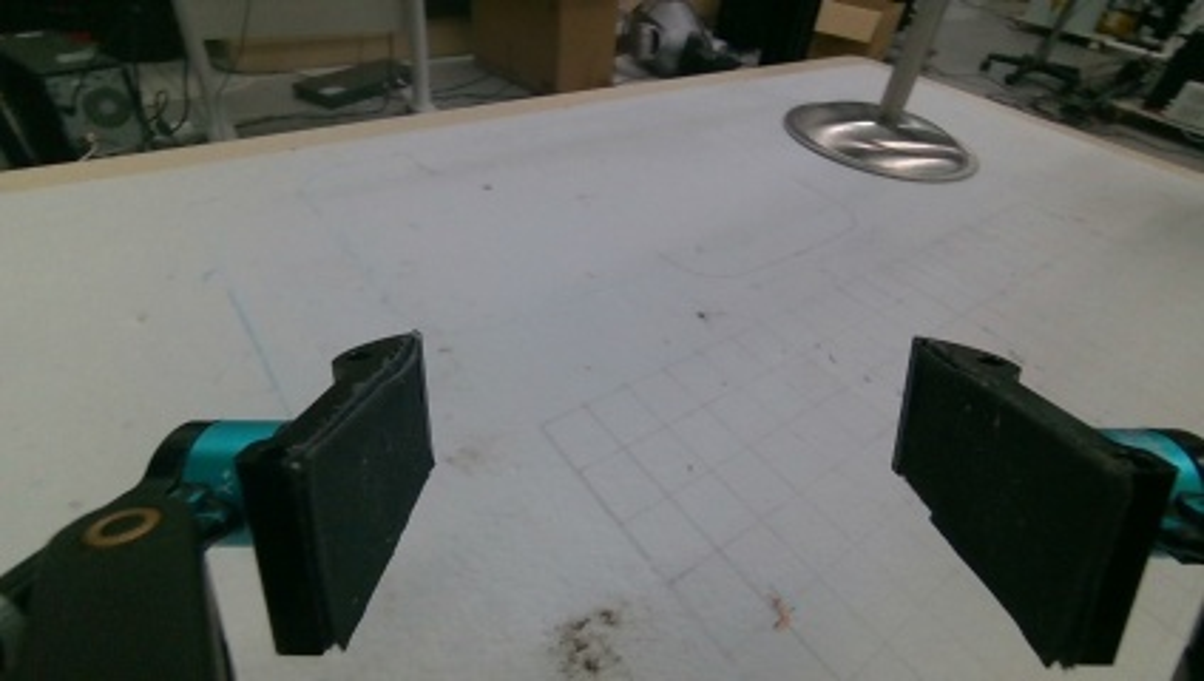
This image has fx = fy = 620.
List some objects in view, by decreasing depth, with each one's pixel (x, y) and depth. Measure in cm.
black office chair: [1040, 61]; 318.0 cm
black electronic device: [376, 78]; 206.8 cm
black electronic device: [66, 100]; 123.1 cm
round metal stand: [870, 137]; 47.4 cm
black electronic device: [1060, 517]; 8.2 cm
black electronic device: [325, 497]; 8.1 cm

